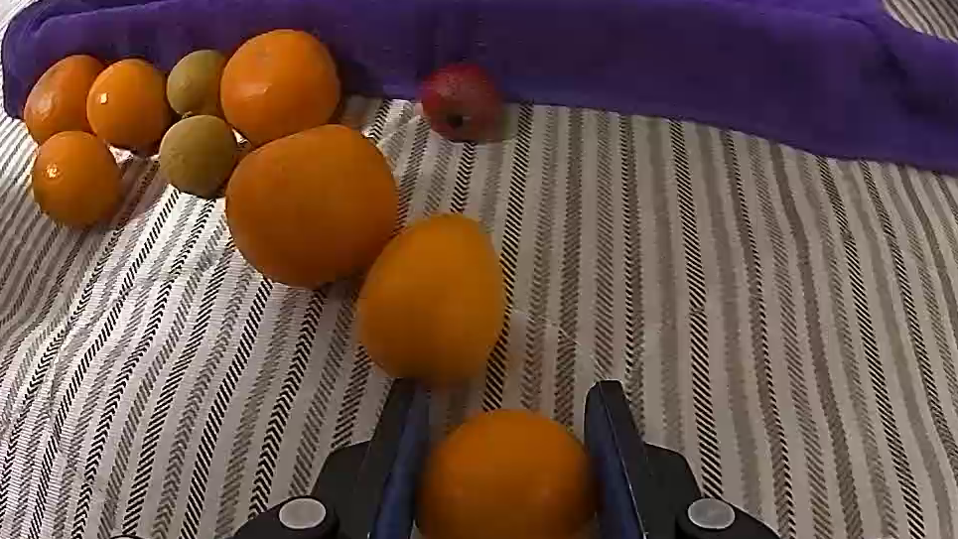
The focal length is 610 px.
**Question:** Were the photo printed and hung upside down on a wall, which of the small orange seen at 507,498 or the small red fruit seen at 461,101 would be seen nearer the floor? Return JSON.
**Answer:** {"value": "the small red fruit"}

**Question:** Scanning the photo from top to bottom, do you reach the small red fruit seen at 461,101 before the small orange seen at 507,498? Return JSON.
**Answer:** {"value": "yes"}

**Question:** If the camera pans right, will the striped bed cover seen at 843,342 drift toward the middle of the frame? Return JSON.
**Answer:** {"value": "yes"}

